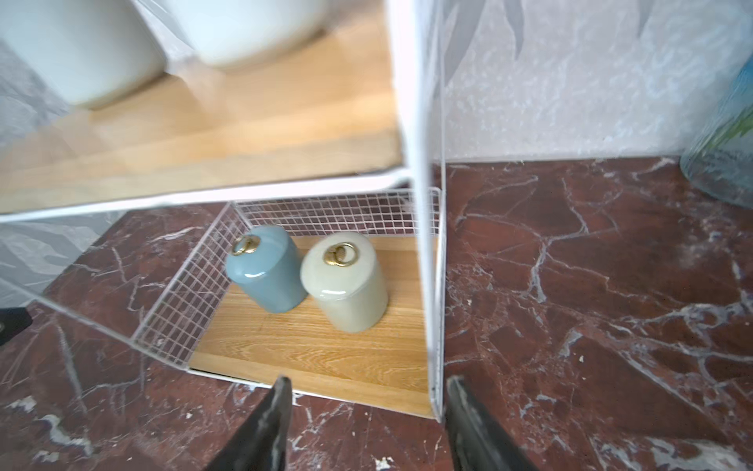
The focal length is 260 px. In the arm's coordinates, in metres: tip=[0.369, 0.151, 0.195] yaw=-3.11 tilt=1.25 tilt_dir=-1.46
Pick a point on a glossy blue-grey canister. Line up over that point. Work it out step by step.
Glossy blue-grey canister: at (262, 262)
Where the gripper would land: (421, 460)
Error right in the image ≈ -0.135 m
Error up in the image ≈ 0.144 m
Image right, in the arm's axes = (cos(yaw), sin(yaw)) = (cos(-3.11), sin(-3.11)) = (-1.000, -0.032)
Image up, in the arm's axes = (-sin(yaw), cos(yaw)) = (0.032, -1.000)
Move = error right * image right + error up * image up = -0.135 * (-1.000, -0.032) + 0.144 * (0.032, -1.000) = (0.140, -0.140) m
New position = tip + move = (0.369, 0.151) + (0.140, -0.140) = (0.509, 0.011) m
Distance to move = sqrt(0.140^2 + (-0.140)^2) = 0.198 m
Lined up already (within 0.02 m)? 0.198 >= 0.02, so no
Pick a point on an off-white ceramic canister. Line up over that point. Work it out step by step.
Off-white ceramic canister: at (236, 31)
Where the gripper would land: (421, 460)
Error right in the image ≈ -0.038 m
Error up in the image ≈ 0.109 m
Image right, in the arm's axes = (cos(yaw), sin(yaw)) = (cos(-3.11), sin(-3.11)) = (-1.000, -0.032)
Image up, in the arm's axes = (-sin(yaw), cos(yaw)) = (0.032, -1.000)
Move = error right * image right + error up * image up = -0.038 * (-1.000, -0.032) + 0.109 * (0.032, -1.000) = (0.041, -0.108) m
New position = tip + move = (0.369, 0.151) + (0.041, -0.108) = (0.410, 0.043) m
Distance to move = sqrt(0.041^2 + (-0.108)^2) = 0.116 m
Lined up already (within 0.02 m)? 0.116 >= 0.02, so no
